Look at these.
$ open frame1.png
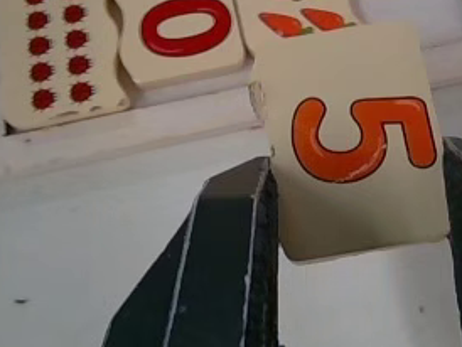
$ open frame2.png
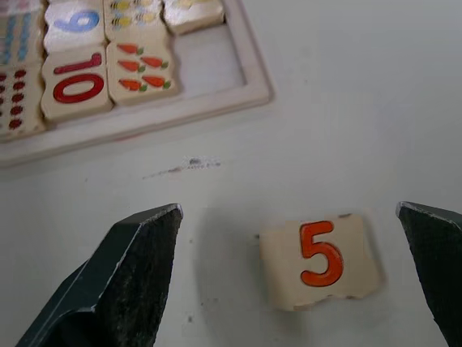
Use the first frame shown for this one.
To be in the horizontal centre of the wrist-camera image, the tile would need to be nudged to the left.
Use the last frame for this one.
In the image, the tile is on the left.
